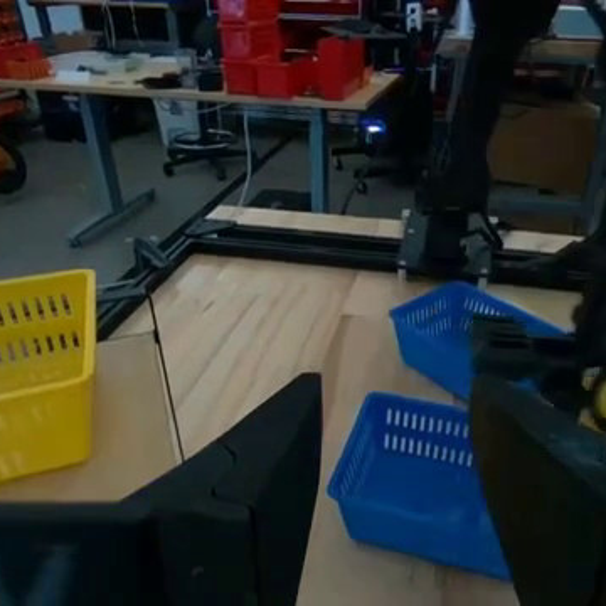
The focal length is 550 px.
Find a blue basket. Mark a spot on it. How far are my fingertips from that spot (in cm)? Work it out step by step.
Where the fingertips would meet: at (405, 403), depth ~ 11.0 cm
Blue basket: at (406, 494), depth ~ 42.8 cm
Ahead = object depth - fingertip depth = 42.8 - 11.0 = 31.8 cm
Right of the fingertips ~ 3.0 cm
Down from the fingertips ~ 12.7 cm
Total distance = sqrt(ahead**2 + right**2 + down**2) = sqrt(31.8**2 + 3.0**2 + 12.7**2) = 34.4 cm
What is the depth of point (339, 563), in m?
0.384
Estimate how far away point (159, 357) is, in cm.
35.0
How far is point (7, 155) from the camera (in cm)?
342.3
